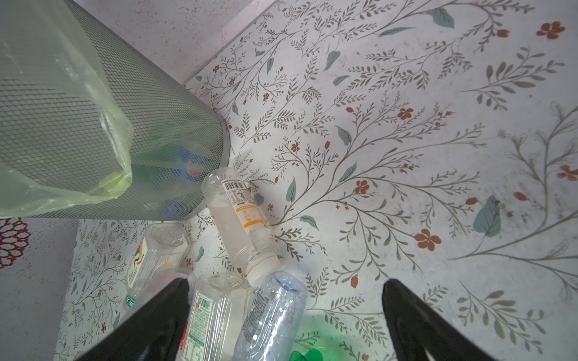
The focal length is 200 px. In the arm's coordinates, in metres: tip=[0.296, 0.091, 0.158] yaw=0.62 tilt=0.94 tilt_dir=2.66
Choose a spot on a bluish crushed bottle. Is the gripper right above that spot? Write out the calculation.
Bluish crushed bottle: at (265, 339)
Spot straight below the gripper: (358, 268)
Error right in the picture ≈ -0.080 m
Error up in the picture ≈ -0.057 m
Picture right, in the arm's axes = (cos(yaw), sin(yaw)) = (cos(0.62), sin(0.62)) = (0.814, 0.581)
Picture up, in the arm's axes = (-sin(yaw), cos(yaw)) = (-0.581, 0.814)
Move = error right × picture right + error up × picture up = -0.080 × (0.814, 0.581) + (-0.057) × (-0.581, 0.814) = (-0.032, -0.093) m
New position = tip + move = (0.296, 0.091) + (-0.032, -0.093) = (0.264, -0.002) m
Distance to move = √((-0.032)² + (-0.093)²) = 0.098 m
Lined up (within 0.02 m)? 0.098 ≥ 0.02, so no
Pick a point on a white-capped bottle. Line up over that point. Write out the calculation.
White-capped bottle: at (247, 237)
Spot straight below the gripper: (358, 268)
Error right in the picture ≈ -0.105 m
Error up in the picture ≈ 0.031 m
Picture right, in the arm's axes = (cos(yaw), sin(yaw)) = (cos(0.62), sin(0.62)) = (0.814, 0.581)
Picture up, in the arm's axes = (-sin(yaw), cos(yaw)) = (-0.581, 0.814)
Move = error right × picture right + error up × picture up = -0.105 × (0.814, 0.581) + 0.031 × (-0.581, 0.814) = (-0.103, -0.036) m
New position = tip + move = (0.296, 0.091) + (-0.103, -0.036) = (0.193, 0.055) m
Distance to move = √((-0.103)² + (-0.036)²) = 0.109 m
Lined up before moving (within 0.02 m)? 0.109 ≥ 0.02, so no
